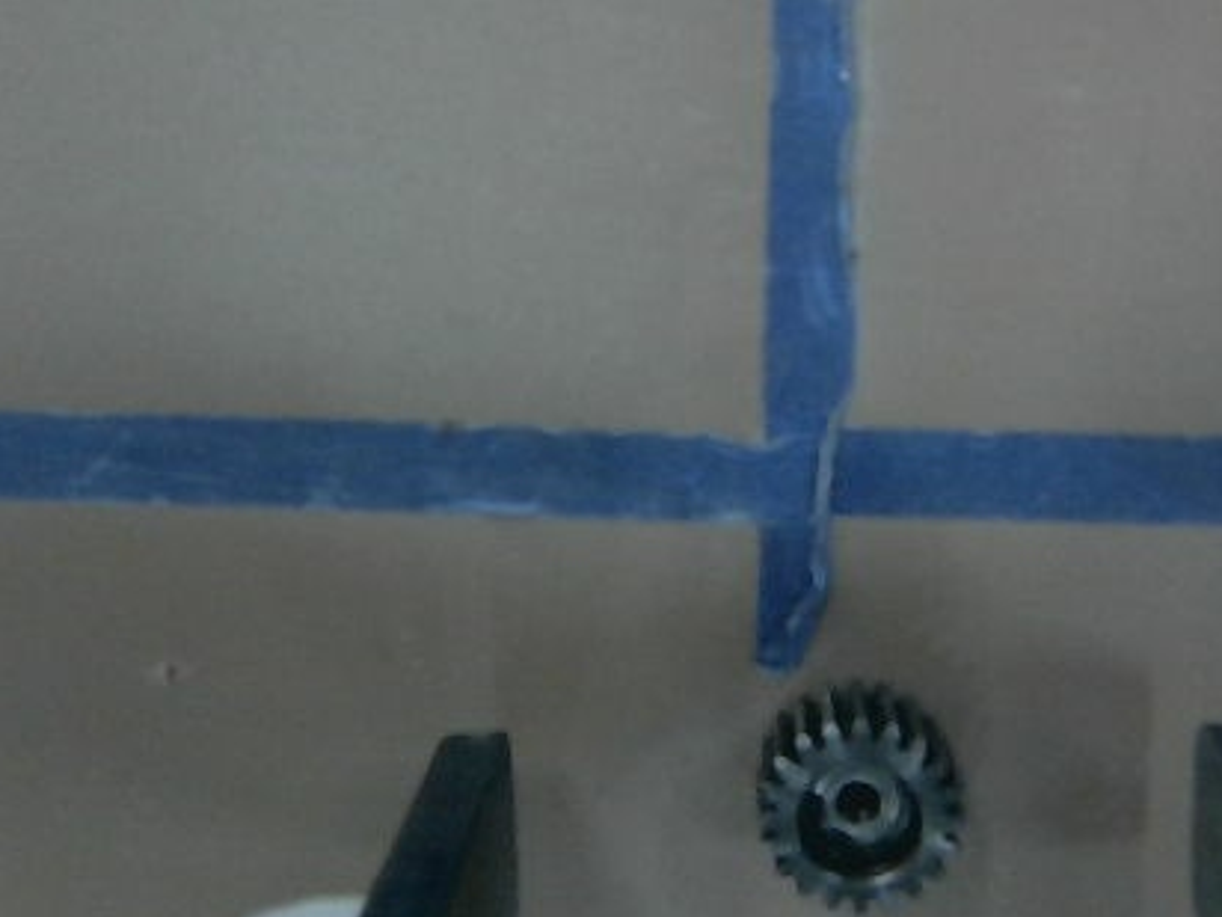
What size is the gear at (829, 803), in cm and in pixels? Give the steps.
Real span ≈ 2.4 cm
Opposite edges: (762, 823), (953, 767)
Apparent span = √((953 - 762)² + (823 - 767)²) = 199 px
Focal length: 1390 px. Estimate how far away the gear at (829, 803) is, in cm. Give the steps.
Distance from the camera = focal length · real span / apparent span = 1390 · 2.4 / 199 = 16.8 cm
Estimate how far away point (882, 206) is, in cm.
15.0
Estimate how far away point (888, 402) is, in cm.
15.6
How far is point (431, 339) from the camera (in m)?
0.153
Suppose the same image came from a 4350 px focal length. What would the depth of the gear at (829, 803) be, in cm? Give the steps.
Distance from the camera = focal length · real span / apparent span = 4350 · 2.4 / 199 = 52.5 cm
